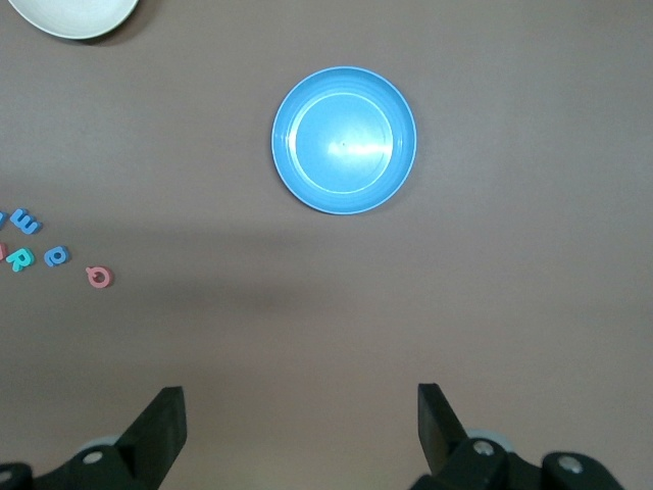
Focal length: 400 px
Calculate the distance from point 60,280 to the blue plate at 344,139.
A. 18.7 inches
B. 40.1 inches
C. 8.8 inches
A
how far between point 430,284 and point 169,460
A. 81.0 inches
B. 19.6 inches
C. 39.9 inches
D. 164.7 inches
B
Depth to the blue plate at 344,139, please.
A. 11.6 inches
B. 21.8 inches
B
